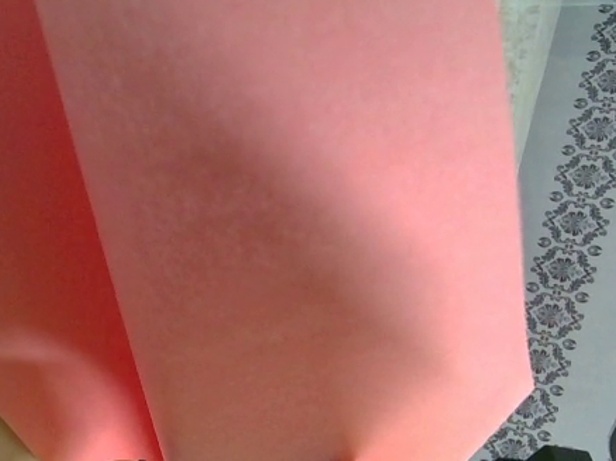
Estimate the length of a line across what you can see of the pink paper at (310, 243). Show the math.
True size ≈ 5.3 cm
Opposite edges: (117, 294), (515, 189)
Size in the image = sqrt((515 - 117)^2 + (294 - 189)^2) = 412 px
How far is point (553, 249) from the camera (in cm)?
68.7
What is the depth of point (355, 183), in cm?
6.7
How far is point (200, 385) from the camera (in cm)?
8.2
